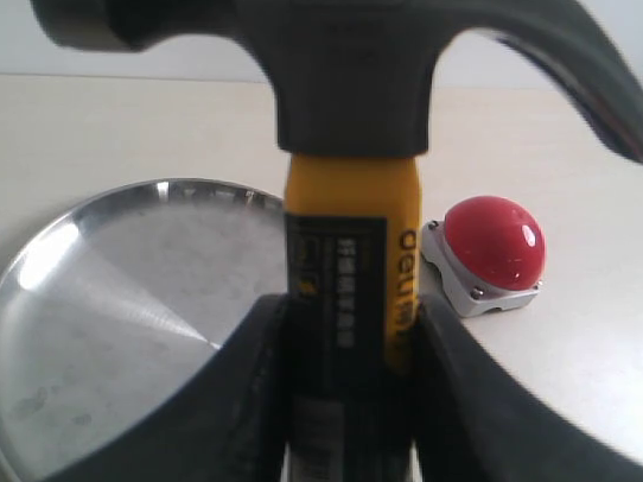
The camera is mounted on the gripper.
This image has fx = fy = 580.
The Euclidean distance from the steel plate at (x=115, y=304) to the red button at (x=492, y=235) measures 28.7 centimeters.
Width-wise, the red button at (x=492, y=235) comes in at 8.9 centimeters.
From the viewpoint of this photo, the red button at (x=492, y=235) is 47.5 centimeters away.
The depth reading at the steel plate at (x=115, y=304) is 38.1 centimeters.
